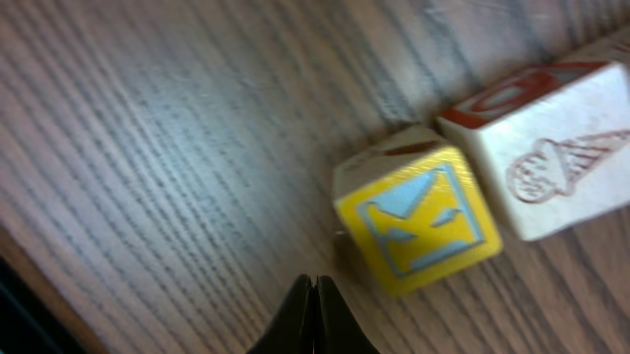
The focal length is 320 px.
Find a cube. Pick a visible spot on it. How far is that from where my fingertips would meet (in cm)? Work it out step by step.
Where the fingertips would meet: pixel (311, 292), depth ≈ 9.5 cm
Cube: pixel (409, 203), depth ≈ 7.3 cm
Forward = object depth - fingertip depth = 7.3 - 9.5 = -2.2 cm
Right of the fingertips ≈ 2.3 cm
Down from the fingertips ≈ -2.9 cm
Total distance = sqrt(forward^2 + right^2 + down^2) = sqrt((-2.2)^2 + 2.3^2 + (-2.9)^2) = 4.3 cm
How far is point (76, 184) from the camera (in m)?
0.11
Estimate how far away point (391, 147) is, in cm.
8.8
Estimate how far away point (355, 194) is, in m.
0.07
